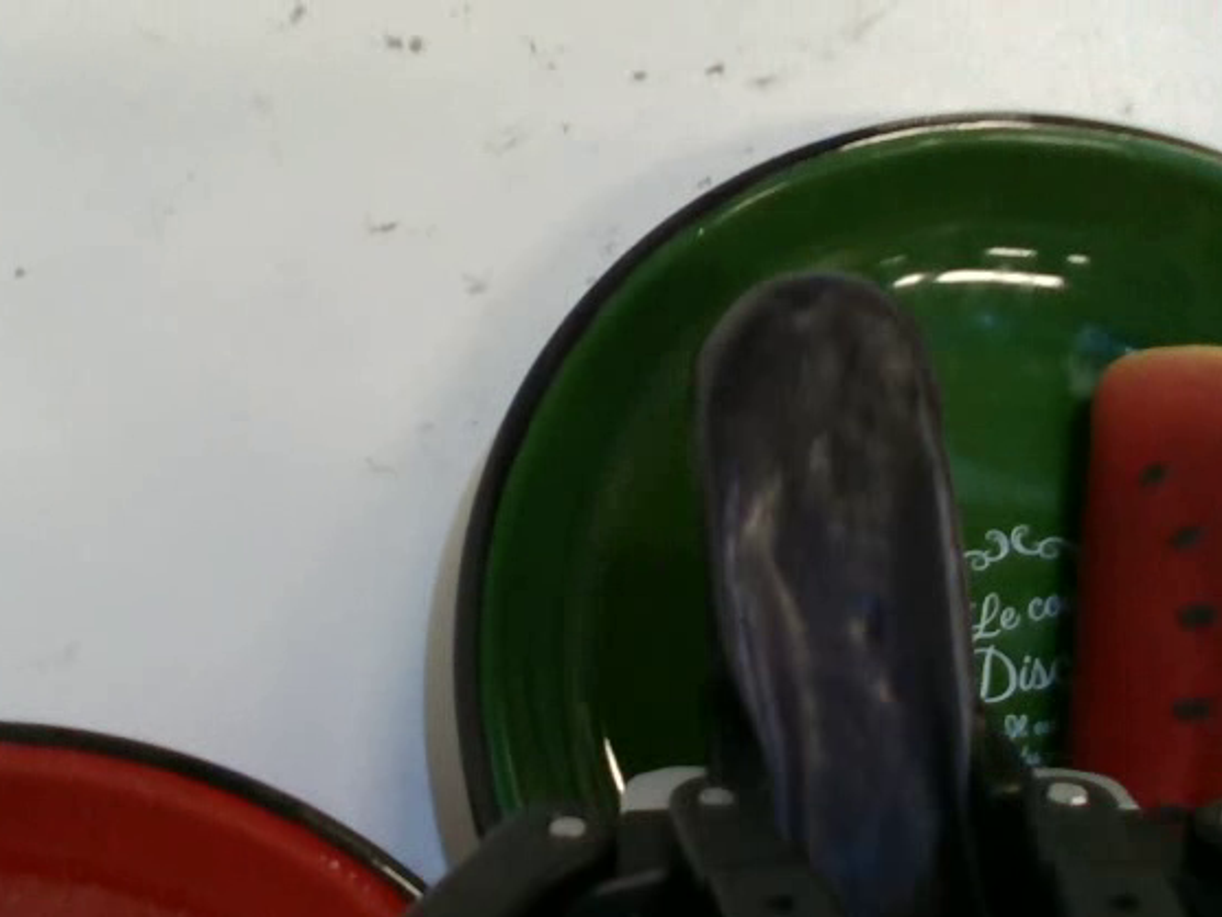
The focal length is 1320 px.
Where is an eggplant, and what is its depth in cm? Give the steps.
Position in the image: (841, 637)
Edges: (720, 634), (966, 605)
Size in pixels = sqrt((966 - 720)^2 + (634 - 605)^2) = 248 px
Real size ≈ 3.1 cm
Depth = focal length * real size / size in pixels = 1320 * 3.1 / 248 = 16.5 cm
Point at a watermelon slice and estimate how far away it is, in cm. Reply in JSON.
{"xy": [1190, 571], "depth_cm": 25.1}
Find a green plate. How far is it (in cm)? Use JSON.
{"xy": [578, 571], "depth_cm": 25.6}
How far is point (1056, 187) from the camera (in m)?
0.283
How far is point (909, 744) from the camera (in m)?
0.156
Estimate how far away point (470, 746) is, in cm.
22.7
